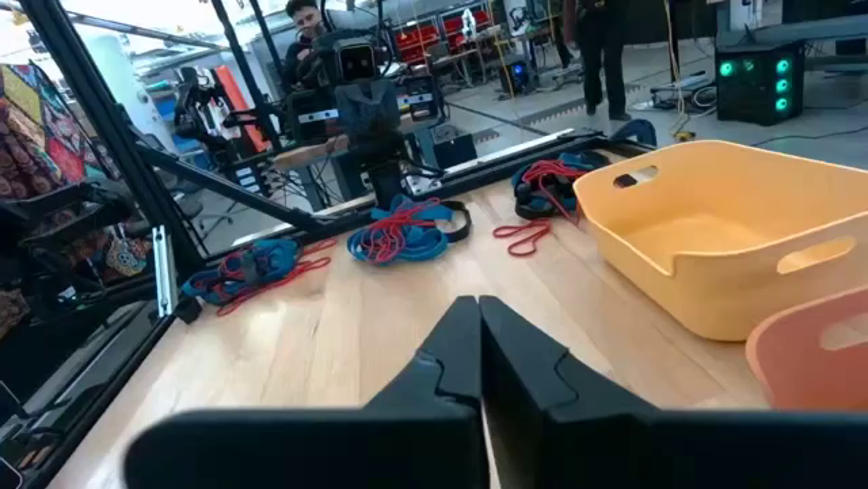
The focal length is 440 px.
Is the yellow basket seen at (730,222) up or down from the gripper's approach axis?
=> Down.
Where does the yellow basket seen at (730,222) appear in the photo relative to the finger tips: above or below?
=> Above.
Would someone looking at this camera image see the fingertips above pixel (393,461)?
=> Yes.
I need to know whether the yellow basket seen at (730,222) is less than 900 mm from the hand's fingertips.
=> Yes.
